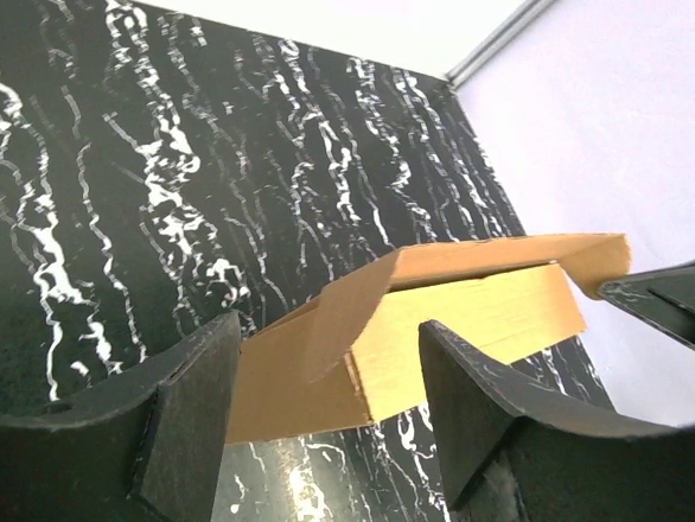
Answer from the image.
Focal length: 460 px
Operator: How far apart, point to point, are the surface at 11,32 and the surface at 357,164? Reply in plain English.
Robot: ~37.4 cm
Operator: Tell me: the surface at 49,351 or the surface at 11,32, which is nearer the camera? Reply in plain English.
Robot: Going with the surface at 49,351.
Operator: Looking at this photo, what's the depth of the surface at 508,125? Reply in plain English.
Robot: Roughly 87.3 cm.
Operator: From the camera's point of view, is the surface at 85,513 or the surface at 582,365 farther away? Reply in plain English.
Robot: The surface at 582,365 is deeper.
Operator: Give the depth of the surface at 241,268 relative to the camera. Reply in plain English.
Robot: The surface at 241,268 sits about 42.5 cm away.
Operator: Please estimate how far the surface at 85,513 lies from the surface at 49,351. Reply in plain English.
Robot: I'd say 29.6 cm.
